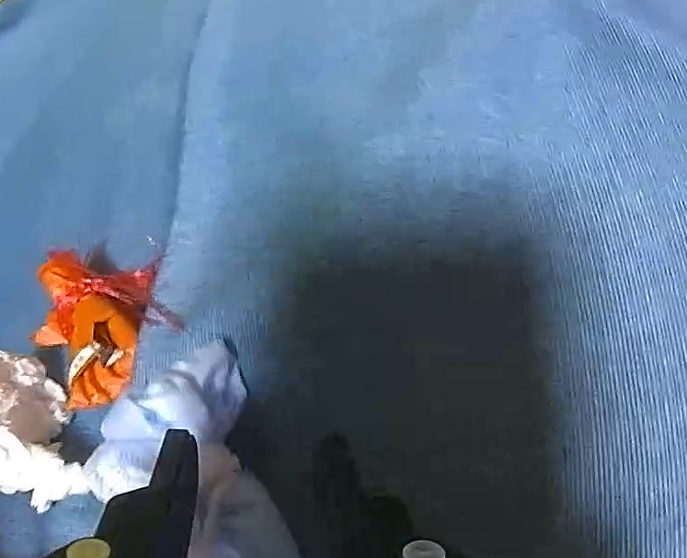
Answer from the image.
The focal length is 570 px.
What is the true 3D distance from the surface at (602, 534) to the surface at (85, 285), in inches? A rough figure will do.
About 7 inches.
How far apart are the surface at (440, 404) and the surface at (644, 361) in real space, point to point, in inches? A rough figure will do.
About 2 inches.
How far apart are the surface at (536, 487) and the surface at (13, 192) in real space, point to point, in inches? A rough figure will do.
About 14 inches.
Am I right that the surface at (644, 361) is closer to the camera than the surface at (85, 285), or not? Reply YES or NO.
YES.
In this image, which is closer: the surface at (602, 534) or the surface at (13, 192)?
The surface at (602, 534).
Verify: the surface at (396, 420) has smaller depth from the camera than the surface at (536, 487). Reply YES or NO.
NO.
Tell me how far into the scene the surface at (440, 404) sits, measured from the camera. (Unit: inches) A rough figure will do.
About 5 inches.
